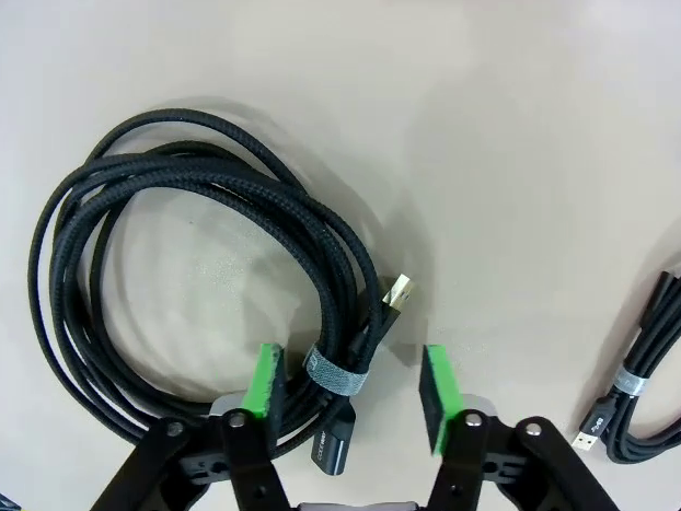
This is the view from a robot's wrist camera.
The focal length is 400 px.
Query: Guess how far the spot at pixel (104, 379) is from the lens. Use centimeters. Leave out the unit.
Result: 15.1
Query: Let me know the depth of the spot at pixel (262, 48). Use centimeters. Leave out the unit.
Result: 12.3
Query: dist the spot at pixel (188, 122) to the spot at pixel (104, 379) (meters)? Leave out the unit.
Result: 0.119
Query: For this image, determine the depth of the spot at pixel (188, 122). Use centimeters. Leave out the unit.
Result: 12.4
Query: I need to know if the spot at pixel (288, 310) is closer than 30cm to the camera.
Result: Yep
